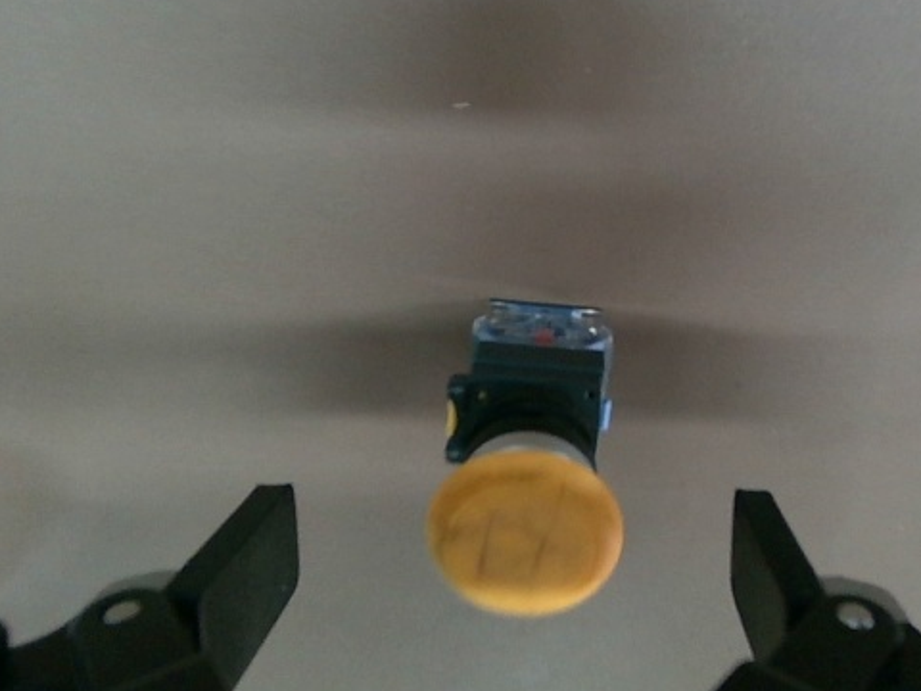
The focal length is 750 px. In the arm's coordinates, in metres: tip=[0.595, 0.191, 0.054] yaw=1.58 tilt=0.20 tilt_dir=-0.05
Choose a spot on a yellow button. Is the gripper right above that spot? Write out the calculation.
Yellow button: at (524, 540)
Spot straight below the gripper: (522, 509)
Error right in the image ≈ 0.002 m
Error up in the image ≈ 0.011 m, after correcting for the viewing angle (in raw pixels, the point is below the landing spot)
Image right, in the arm's axes = (cos(yaw), sin(yaw)) = (cos(1.58), sin(1.58)) = (-0.009, 1.000)
Image up, in the arm's axes = (-sin(yaw), cos(yaw)) = (-1.000, -0.009)
Move = error right * image right + error up * image up = 0.002 * (-0.009, 1.000) + 0.011 * (-1.000, -0.009) = (-0.011, 0.002) m
Goal = tip + move = (0.595, 0.191) + (-0.011, 0.002) = (0.584, 0.193) m
Distance to move = sqrt((-0.011)^2 + 0.002^2) = 0.011 m
Lined up (within 0.02 m)? 0.011 < 0.02, so yes
